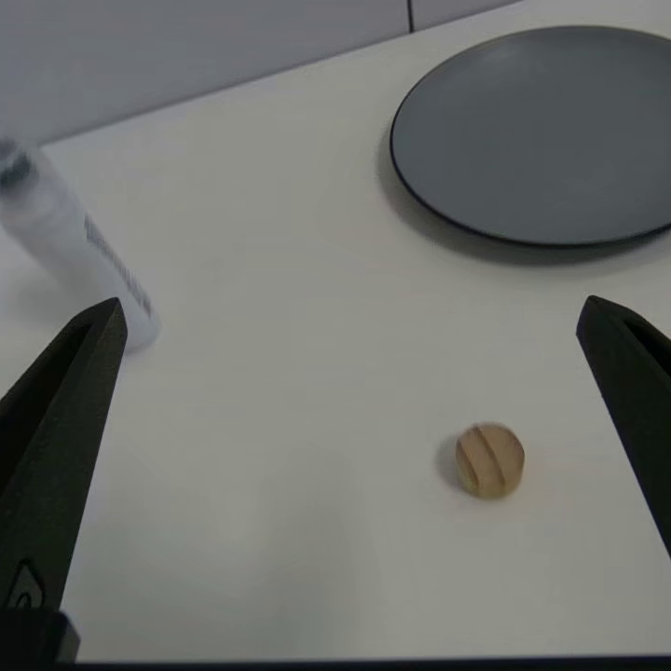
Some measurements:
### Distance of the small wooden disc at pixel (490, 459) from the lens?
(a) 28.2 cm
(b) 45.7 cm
a

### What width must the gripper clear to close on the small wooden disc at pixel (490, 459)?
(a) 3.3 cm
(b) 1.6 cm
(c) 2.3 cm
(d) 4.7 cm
a

